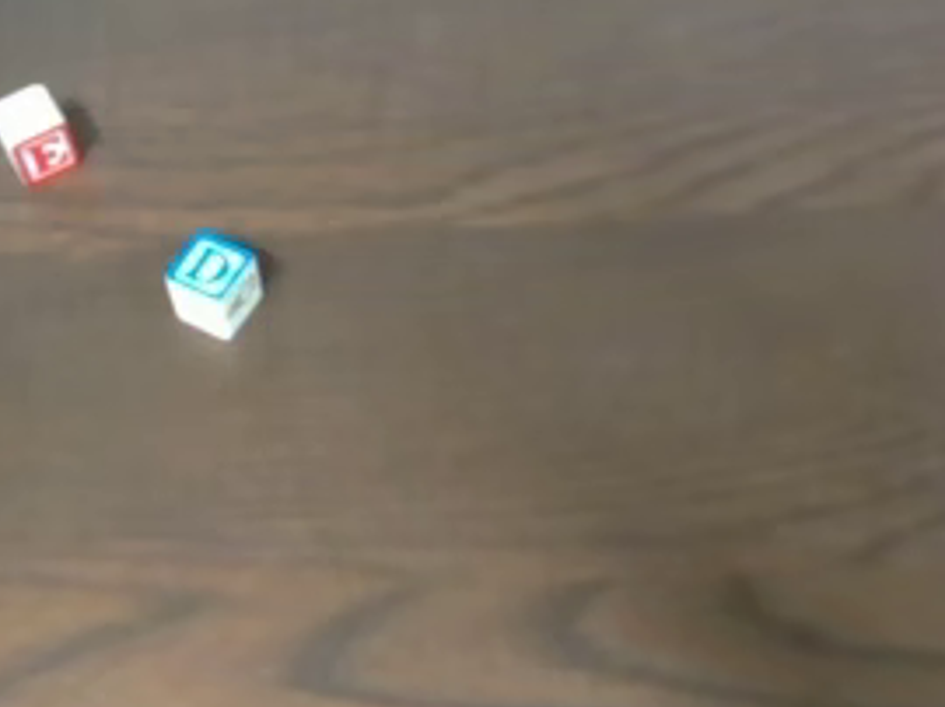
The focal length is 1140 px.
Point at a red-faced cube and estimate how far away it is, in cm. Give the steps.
Location: (36, 141)
Opposite edges: (14, 93), (55, 174)
Span in the image = sqrt((55 - 14)^2 + (174 - 93)^2) = 91 px
Real span ≈ 4.1 cm
Depth = focal length * real span / span in the image = 1140 * 4.1 / 91 = 51.4 cm
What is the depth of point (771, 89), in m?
0.549
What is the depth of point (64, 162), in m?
0.557
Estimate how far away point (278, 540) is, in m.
0.470
